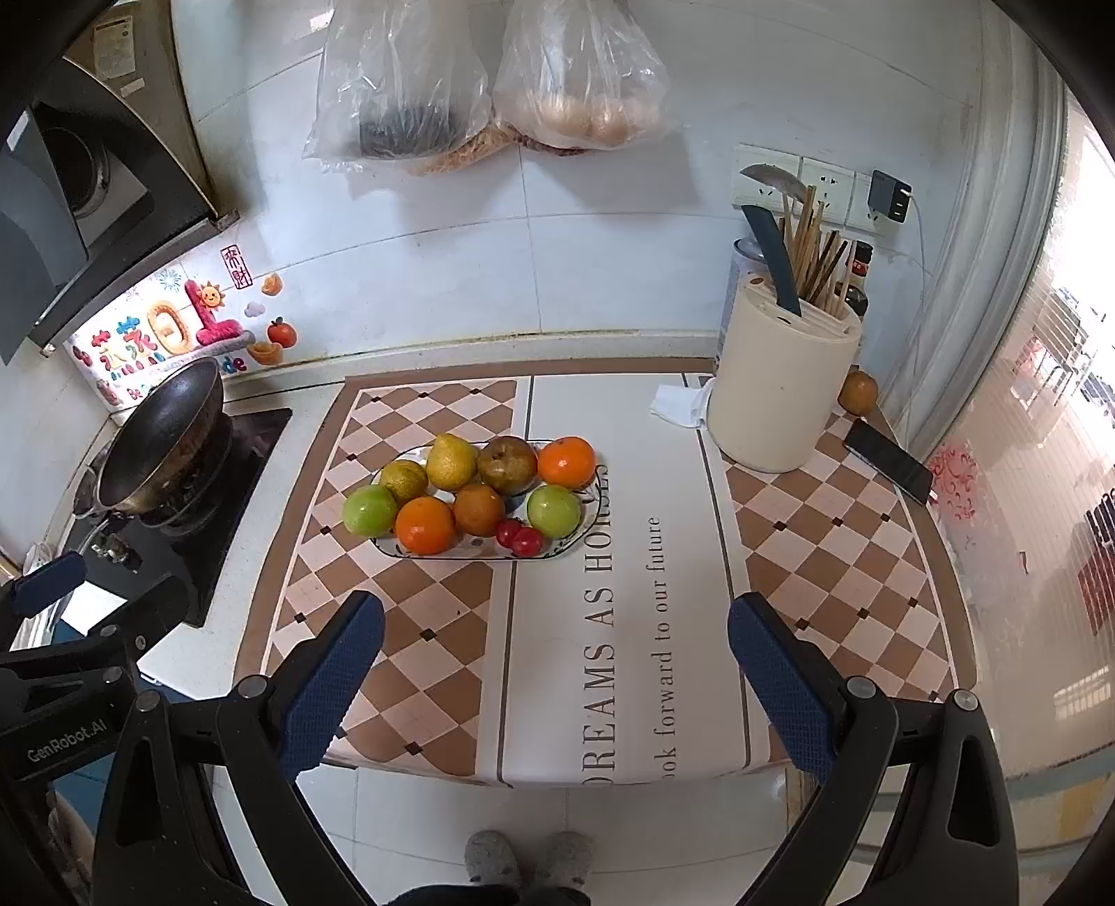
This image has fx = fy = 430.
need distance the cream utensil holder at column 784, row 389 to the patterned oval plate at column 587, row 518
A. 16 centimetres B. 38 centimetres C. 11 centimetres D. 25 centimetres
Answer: D. 25 centimetres
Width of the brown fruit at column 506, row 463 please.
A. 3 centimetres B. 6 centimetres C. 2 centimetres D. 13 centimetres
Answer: B. 6 centimetres
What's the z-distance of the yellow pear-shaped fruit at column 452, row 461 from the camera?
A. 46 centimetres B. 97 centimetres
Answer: A. 46 centimetres
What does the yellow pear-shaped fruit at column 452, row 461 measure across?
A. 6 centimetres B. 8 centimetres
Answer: A. 6 centimetres
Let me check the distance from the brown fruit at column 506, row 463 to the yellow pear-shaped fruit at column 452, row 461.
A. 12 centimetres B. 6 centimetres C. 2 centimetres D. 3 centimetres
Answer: B. 6 centimetres
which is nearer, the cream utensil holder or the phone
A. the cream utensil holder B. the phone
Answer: A. the cream utensil holder
